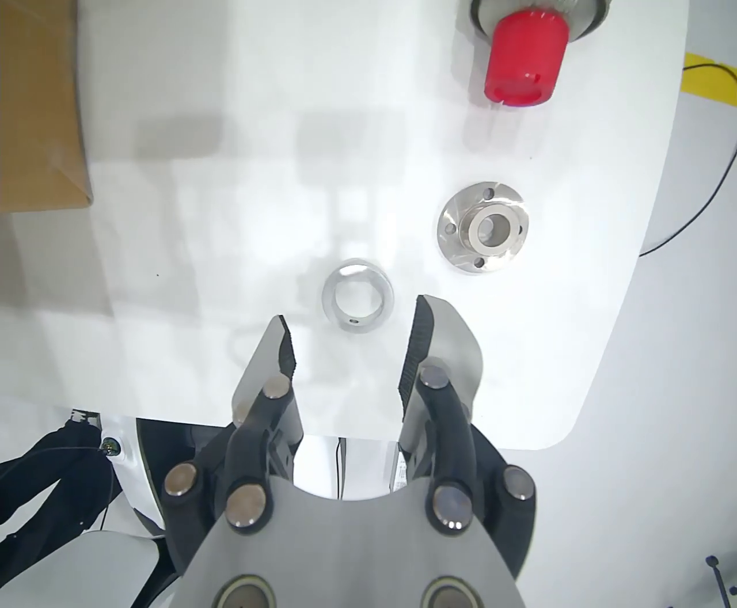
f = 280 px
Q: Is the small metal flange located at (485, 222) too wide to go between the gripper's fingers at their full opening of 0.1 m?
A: no
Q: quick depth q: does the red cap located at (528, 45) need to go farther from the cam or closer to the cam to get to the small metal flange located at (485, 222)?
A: farther
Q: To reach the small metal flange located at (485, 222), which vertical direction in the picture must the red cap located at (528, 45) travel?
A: down
